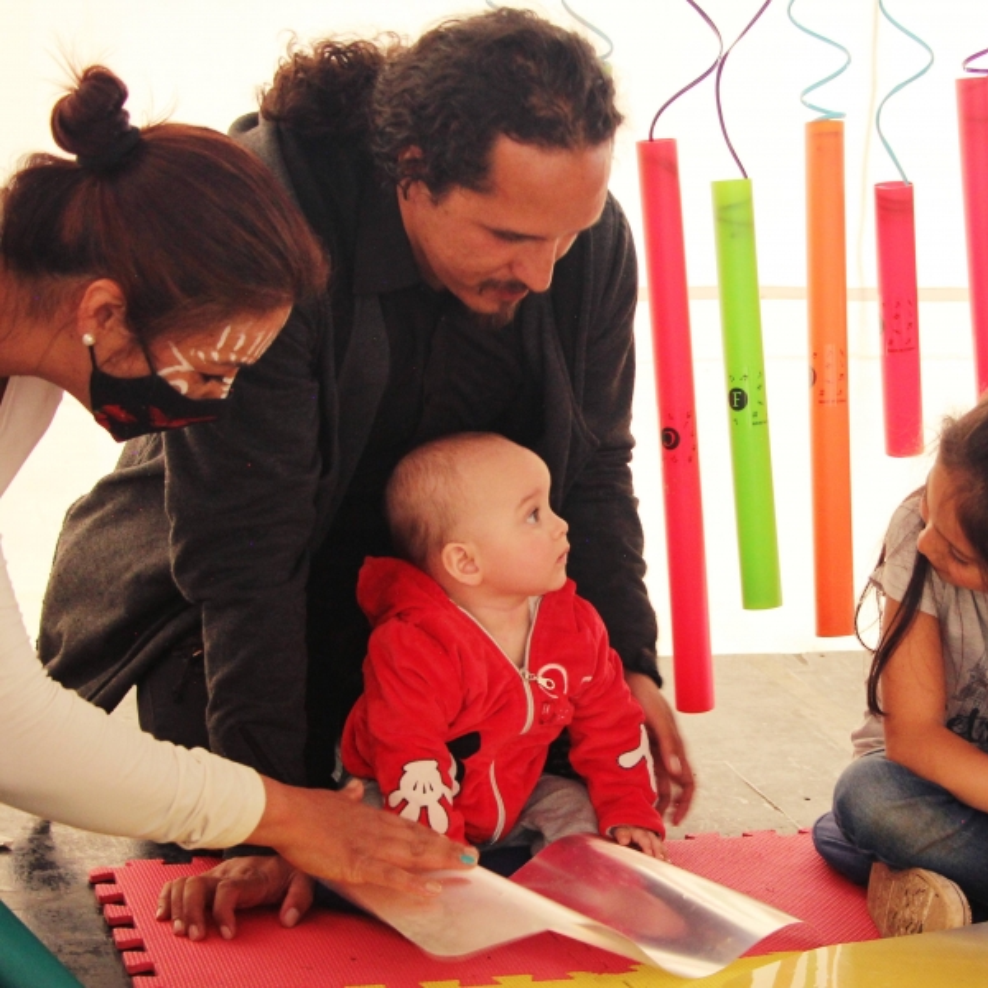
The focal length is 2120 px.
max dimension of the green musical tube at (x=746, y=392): 1.6 feet
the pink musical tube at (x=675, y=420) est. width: 0.1 feet
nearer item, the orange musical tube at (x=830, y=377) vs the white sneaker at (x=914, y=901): the white sneaker
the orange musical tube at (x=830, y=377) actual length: 1.9 feet
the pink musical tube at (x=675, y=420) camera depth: 7.7 feet
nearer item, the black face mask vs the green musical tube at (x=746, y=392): the black face mask
